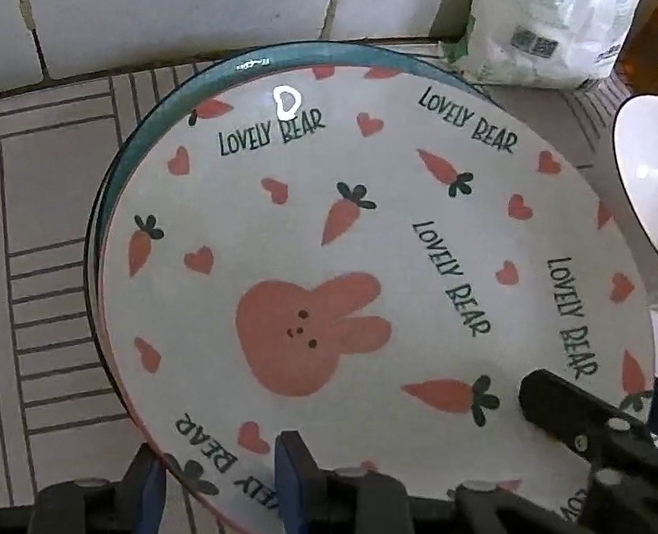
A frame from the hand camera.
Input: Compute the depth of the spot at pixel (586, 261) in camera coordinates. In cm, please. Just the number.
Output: 21.3
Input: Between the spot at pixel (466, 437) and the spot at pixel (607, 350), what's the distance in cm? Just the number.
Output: 6.3
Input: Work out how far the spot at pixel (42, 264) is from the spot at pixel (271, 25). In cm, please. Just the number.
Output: 15.8
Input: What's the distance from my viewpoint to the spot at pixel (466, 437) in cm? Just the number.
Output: 18.9
